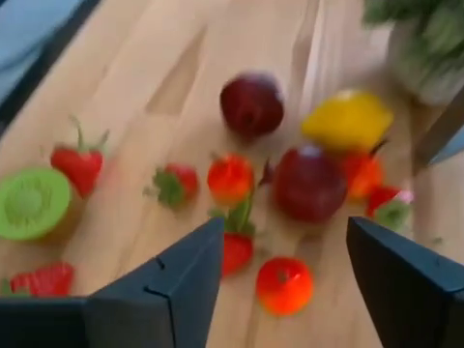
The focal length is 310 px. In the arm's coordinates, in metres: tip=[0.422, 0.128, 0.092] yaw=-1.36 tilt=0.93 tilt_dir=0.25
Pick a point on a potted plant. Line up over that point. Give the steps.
Potted plant: at (439, 39)
Where the gripper would land: (287, 275)
Error right in the picture ≈ 0.087 m
Error up in the picture ≈ 0.110 m
Picture right, in the arm's axes = (cos(yaw), sin(yaw)) = (cos(-1.36), sin(-1.36)) = (0.209, -0.978)
Picture up, in the arm's axes = (-sin(yaw), cos(yaw)) = (0.978, 0.209)
Move = error right × picture right + error up × picture up = 0.087 × (0.209, -0.978) + 0.110 × (0.978, 0.209) = (0.126, -0.062) m
Target = tip + move = (0.422, 0.128) + (0.126, -0.062) = (0.548, 0.066) m
Length of the move = √(0.126² + (-0.062)²) = 0.140 m
Lined up to begin with (within 0.02 m)? 0.140 ≥ 0.02, so no
